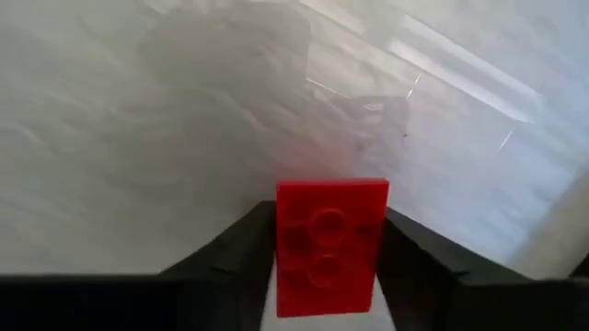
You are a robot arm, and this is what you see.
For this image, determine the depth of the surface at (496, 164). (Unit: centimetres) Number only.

11.3

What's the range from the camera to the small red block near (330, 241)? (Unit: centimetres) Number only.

8.8

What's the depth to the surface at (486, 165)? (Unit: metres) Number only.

0.113

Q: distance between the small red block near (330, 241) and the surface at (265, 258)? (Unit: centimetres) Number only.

2.0

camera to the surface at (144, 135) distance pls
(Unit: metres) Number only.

0.095

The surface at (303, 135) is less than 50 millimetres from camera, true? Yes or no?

no

